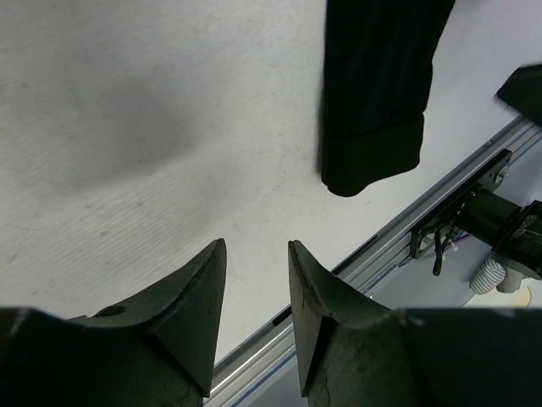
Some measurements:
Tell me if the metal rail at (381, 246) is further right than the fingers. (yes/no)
yes

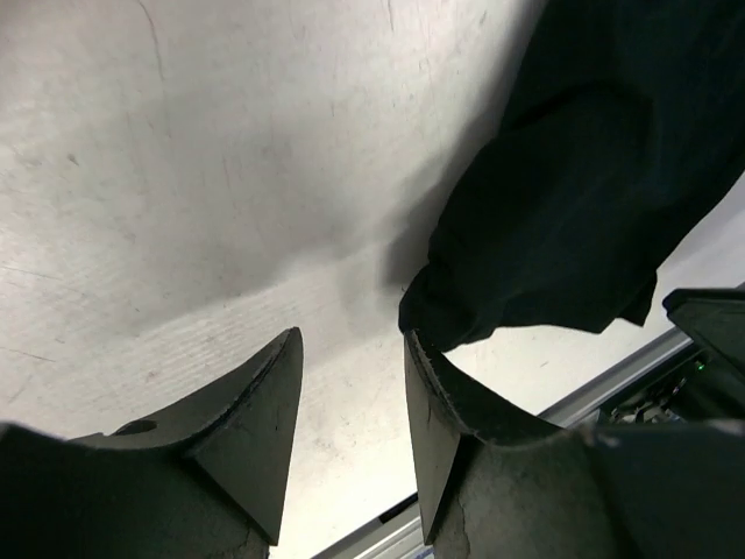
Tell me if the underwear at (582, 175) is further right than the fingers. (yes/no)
yes

